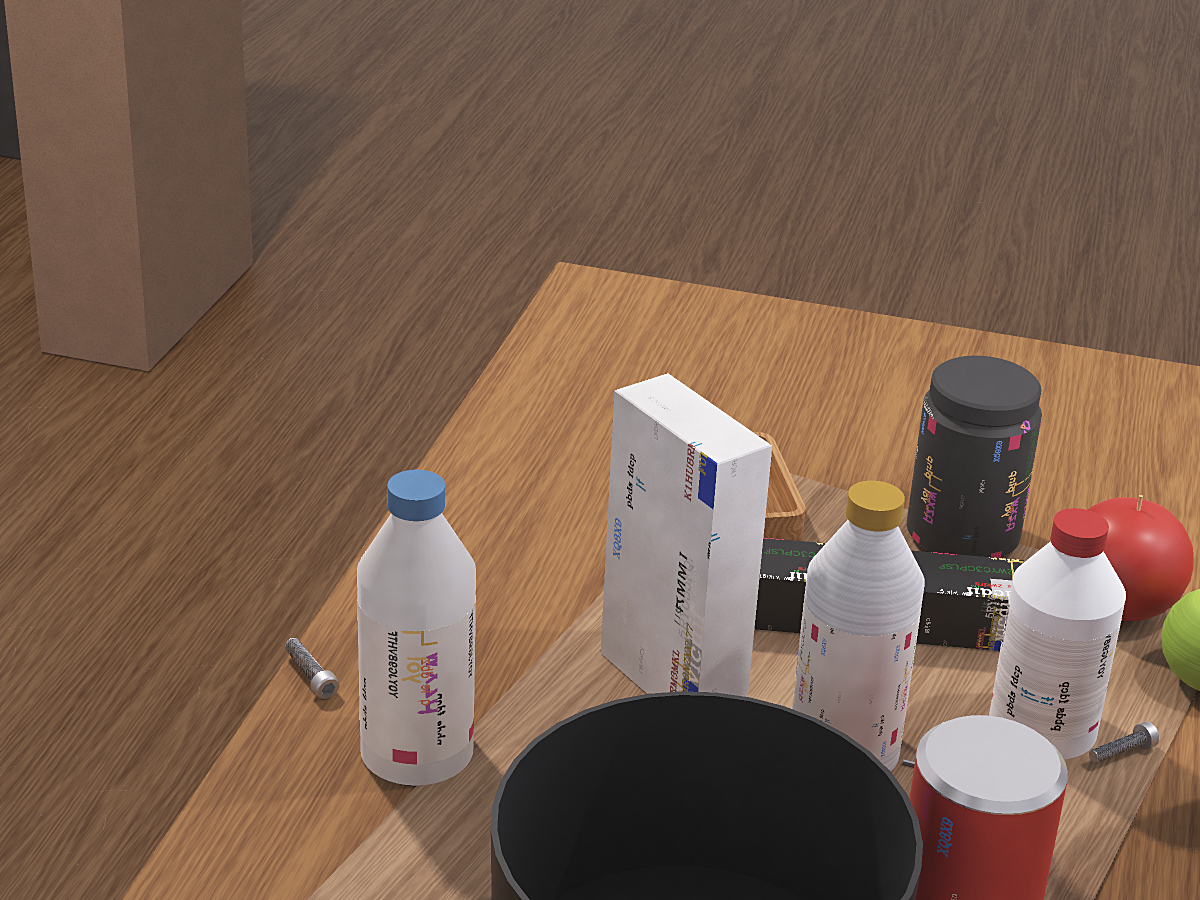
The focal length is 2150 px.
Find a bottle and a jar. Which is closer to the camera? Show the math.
Bottle: at (416, 639), depth ≈ 113.4 cm
Jar: at (974, 457), depth ≈ 134.9 cm
Comparison: 113.4 < 134.9
Answer: bottle
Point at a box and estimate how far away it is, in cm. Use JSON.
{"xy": [682, 541], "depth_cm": 118.6}
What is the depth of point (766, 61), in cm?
433.1
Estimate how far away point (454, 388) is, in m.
3.144
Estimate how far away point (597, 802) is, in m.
1.095
